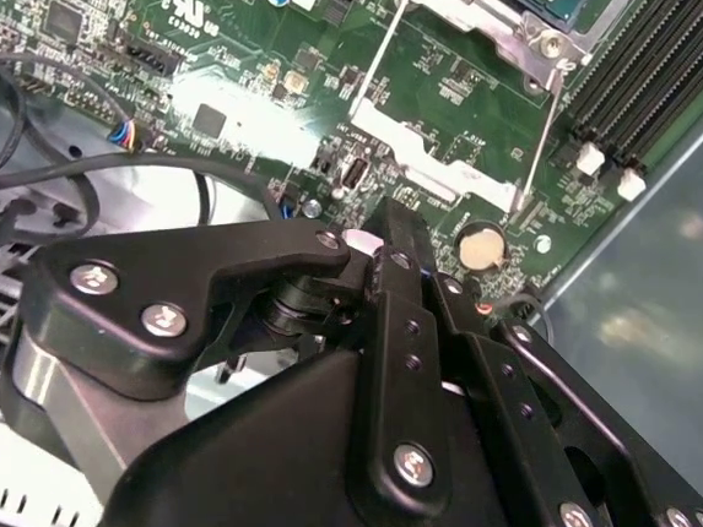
How far does the spot at pixel (x=439, y=386) lie from the point of view of this shot? Answer in inches. Answer in JSON.

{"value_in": 3.2}

I want to know how far the spot at pixel (x=412, y=255) is from the camera. Answer in inches. Answer in JSON.

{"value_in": 5.4}

Report the depth value at the spot at pixel (x=36, y=325). Answer in inches. Answer in JSON.

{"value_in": 2.7}

Less than 10 in between the lens and the spot at pixel (x=541, y=178)? Answer in JSON.

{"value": true}

